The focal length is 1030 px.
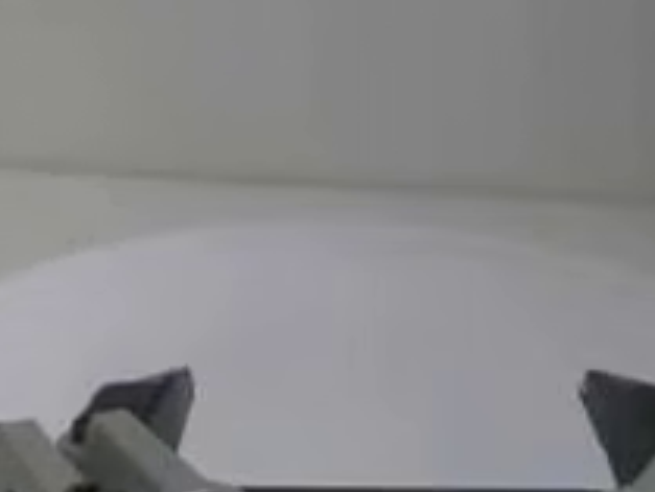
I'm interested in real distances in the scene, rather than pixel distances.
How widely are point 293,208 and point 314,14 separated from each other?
118 millimetres

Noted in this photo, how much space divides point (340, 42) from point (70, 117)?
171mm

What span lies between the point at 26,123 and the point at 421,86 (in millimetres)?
244

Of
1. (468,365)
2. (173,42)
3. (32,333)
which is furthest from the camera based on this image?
(173,42)

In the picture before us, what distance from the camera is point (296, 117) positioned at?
0.636m

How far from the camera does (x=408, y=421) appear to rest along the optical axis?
1.229 feet

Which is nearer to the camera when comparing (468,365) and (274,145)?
(468,365)

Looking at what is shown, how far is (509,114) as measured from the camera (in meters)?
0.646

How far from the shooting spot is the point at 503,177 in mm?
661

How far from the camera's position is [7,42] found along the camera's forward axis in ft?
1.984

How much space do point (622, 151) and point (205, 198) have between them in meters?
0.270

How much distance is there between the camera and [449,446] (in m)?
0.361

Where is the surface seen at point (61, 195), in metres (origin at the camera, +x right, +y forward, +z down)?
(-0.153, 0.594, -0.030)

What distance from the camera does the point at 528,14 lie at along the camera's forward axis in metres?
0.622

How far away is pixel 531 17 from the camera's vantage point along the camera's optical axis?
622 mm

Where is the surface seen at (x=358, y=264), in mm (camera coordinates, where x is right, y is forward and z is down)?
(14, 463, 8)

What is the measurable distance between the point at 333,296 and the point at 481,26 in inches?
9.85

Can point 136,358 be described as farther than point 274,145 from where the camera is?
No

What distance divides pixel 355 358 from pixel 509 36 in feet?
0.956

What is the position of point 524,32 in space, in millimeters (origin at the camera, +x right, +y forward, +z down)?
(123, 626, -132)

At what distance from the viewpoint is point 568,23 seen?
0.625m

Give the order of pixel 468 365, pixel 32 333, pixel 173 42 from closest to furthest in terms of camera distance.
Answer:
pixel 32 333 < pixel 468 365 < pixel 173 42

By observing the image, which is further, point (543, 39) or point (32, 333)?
point (543, 39)
